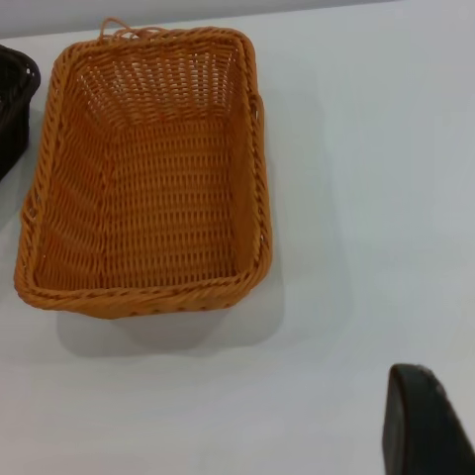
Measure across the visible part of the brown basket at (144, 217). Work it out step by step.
Real size ~ 19.8 cm
Opposite edges: (39, 162), (266, 182)
Size in pixels = sqrt((266 - 39)**2 + (182 - 162)**2) = 228 px
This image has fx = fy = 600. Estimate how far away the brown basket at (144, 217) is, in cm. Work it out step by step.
Depth = focal length * real size / size in pixels = 600 * 19.8 / 228 = 52.1 cm
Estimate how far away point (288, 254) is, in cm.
55.0
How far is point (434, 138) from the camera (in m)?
0.615
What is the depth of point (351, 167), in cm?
60.1
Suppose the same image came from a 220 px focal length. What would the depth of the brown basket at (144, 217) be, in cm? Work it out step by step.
Depth = focal length * real size / size in pixels = 220 * 19.8 / 228 = 19.1 cm
